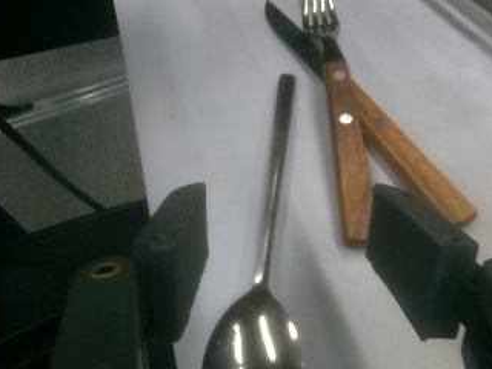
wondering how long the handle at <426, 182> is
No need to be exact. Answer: 7 centimetres.
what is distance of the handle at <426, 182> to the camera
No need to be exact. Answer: 15 centimetres.
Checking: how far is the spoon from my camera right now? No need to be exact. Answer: 12 centimetres.
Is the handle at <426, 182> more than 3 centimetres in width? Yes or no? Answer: No.
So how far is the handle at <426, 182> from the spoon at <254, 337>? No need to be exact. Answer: 10 centimetres.
